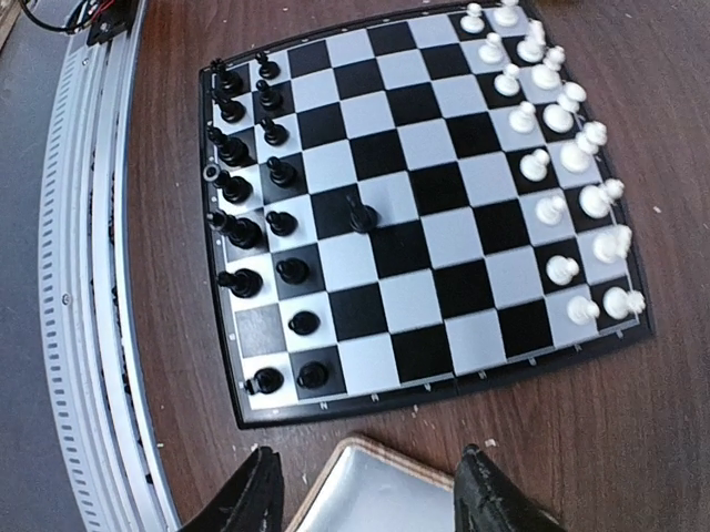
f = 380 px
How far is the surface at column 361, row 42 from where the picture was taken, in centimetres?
From the lens, the surface at column 361, row 42 is about 24.9 centimetres away.
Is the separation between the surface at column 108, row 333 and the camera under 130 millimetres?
no
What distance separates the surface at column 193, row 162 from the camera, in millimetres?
In camera coordinates, the surface at column 193, row 162 has a depth of 272 millimetres.
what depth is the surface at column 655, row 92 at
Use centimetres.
The estimated depth of the surface at column 655, row 92 from the camera is 22.9 centimetres.
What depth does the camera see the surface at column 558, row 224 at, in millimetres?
The estimated depth of the surface at column 558, row 224 from the camera is 211 millimetres.
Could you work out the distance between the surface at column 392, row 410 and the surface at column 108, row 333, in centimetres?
distance from the surface at column 392, row 410 to the surface at column 108, row 333 is roughly 23.7 centimetres
